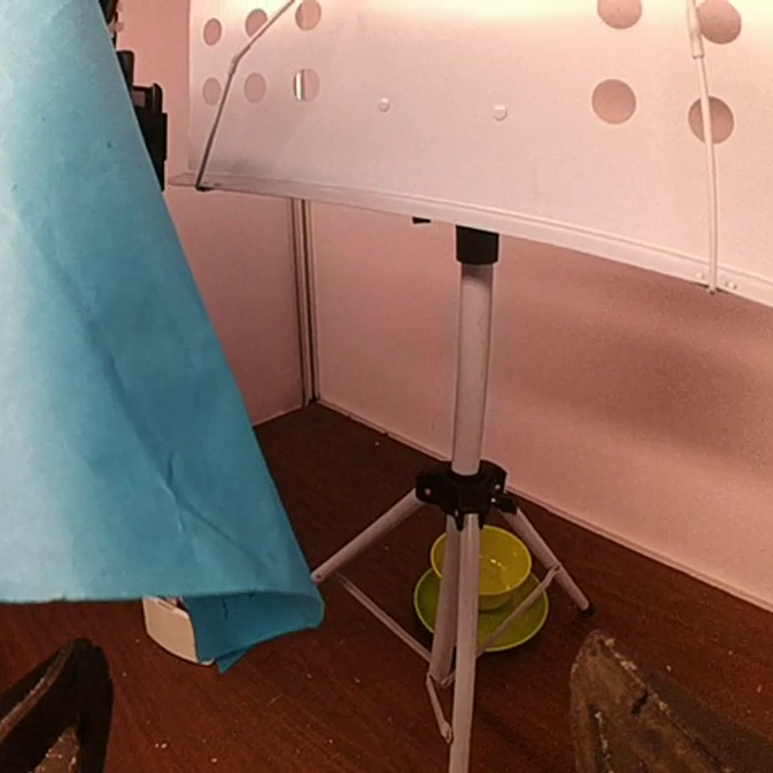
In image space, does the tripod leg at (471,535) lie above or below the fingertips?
above

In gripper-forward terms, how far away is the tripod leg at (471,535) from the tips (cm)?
20.1 cm

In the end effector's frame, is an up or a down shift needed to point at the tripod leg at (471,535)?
down

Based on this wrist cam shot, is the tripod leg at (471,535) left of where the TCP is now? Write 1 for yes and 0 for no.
0

